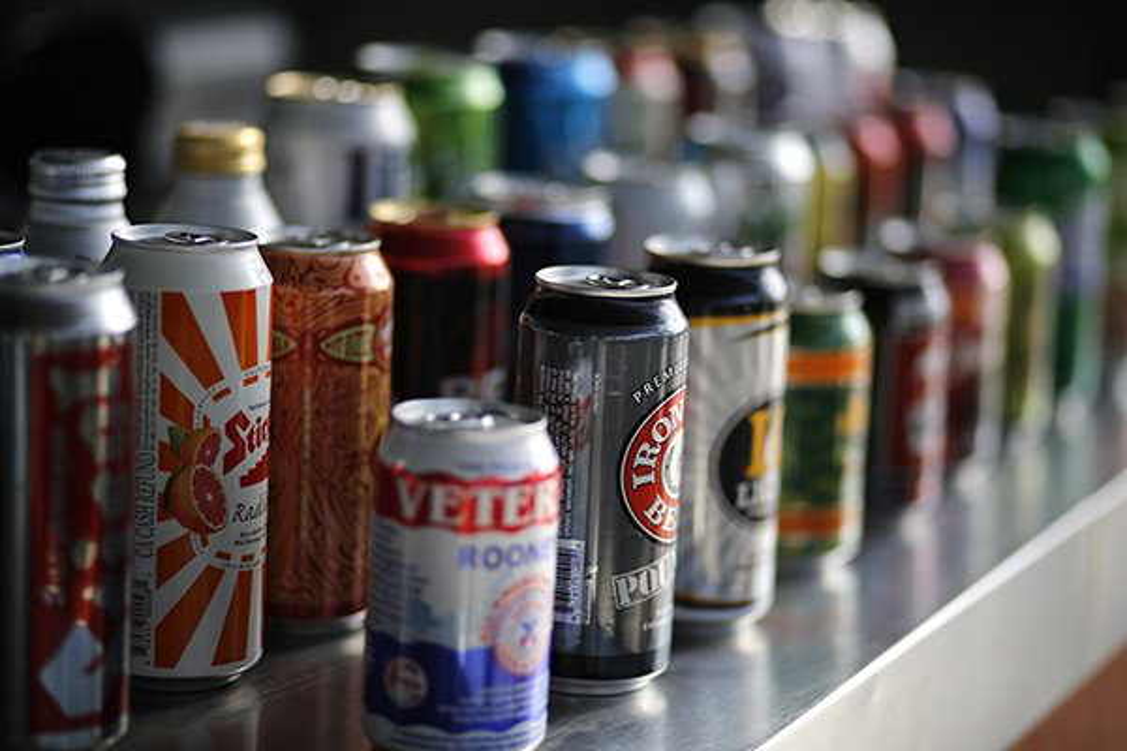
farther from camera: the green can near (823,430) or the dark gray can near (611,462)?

the green can

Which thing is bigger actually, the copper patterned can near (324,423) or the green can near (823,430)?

the copper patterned can

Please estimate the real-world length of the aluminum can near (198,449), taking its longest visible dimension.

7 in

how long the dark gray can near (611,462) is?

6 in

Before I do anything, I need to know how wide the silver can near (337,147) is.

3 in

